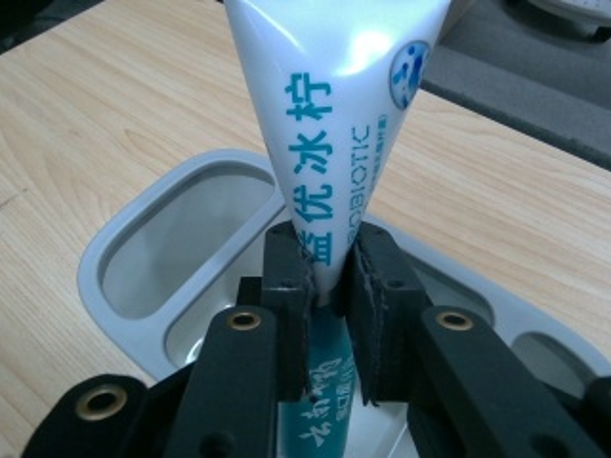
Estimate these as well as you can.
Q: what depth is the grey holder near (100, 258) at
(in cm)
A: 12.1
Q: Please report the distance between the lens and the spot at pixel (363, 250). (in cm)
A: 9.0
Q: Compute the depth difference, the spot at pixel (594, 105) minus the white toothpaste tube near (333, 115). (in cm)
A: 120.2
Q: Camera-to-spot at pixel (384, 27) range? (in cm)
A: 6.1
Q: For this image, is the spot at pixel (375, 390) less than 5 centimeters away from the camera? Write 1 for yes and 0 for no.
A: 0
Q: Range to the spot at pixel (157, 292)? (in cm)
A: 15.4
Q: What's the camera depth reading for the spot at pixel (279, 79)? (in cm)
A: 6.3
